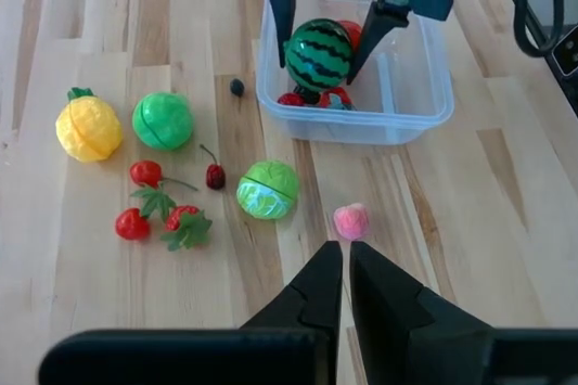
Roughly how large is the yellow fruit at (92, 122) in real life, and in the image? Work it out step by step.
Actual size: about 5.6 cm
Opposite edges: (74, 159), (104, 101)
Size in the image = sqrt((104 - 74)^2 + (159 - 101)^2) = 65 px
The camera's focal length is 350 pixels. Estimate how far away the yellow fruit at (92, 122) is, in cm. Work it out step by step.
Distance = focal length * actual size / size in the image = 350 * 5.6 / 65 = 30.2 cm
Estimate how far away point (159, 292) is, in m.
0.28
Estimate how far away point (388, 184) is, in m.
0.34
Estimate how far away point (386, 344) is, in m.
0.07
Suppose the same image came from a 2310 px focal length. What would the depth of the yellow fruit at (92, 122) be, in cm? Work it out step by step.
Distance = focal length * actual size / size in the image = 2310 * 5.6 / 65 = 199.0 cm
